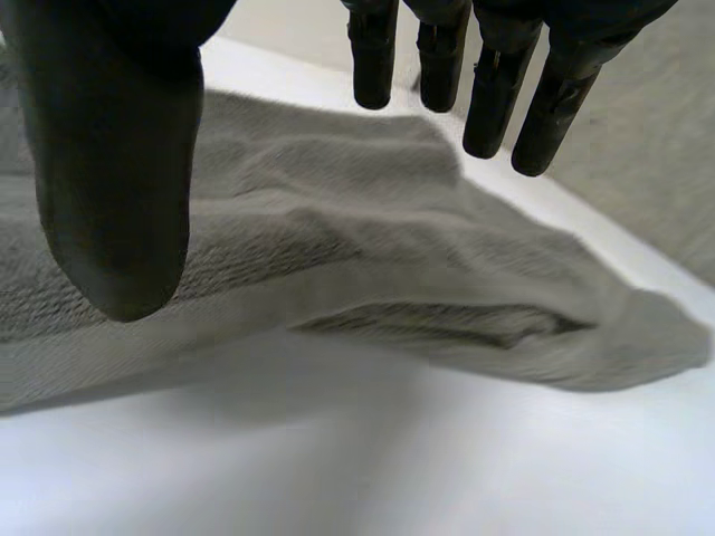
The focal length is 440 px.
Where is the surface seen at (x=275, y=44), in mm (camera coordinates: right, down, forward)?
(-121, -341, 678)

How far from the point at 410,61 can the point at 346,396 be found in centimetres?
80.4

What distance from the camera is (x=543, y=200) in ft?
1.851

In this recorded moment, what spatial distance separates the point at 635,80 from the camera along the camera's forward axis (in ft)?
1.941

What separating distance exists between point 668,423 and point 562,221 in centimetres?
31.9

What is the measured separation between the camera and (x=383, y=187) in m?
0.318

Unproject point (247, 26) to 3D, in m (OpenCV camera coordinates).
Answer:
(-0.156, -0.350, 0.641)

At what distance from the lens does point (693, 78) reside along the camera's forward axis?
1.780 ft

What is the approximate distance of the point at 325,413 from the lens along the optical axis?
0.537ft

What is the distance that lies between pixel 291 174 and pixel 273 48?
51.2 centimetres

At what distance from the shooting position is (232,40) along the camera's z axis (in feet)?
2.108

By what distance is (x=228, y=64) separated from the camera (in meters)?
0.544

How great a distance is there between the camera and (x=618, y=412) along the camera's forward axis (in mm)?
231

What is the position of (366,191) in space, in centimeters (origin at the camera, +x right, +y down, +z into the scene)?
(0.9, -5.0, 30.3)

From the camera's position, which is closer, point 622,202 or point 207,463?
point 207,463

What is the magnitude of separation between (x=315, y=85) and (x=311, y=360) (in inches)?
19.95

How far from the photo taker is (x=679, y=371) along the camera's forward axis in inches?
11.42

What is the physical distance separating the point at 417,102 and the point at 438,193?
0.500 m

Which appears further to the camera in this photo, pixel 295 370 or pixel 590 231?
pixel 590 231

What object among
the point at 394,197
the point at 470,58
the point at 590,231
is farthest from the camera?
the point at 470,58

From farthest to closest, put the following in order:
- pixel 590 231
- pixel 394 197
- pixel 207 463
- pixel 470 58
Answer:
pixel 470 58
pixel 590 231
pixel 394 197
pixel 207 463

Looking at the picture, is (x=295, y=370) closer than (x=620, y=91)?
Yes

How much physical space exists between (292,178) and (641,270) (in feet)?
1.389
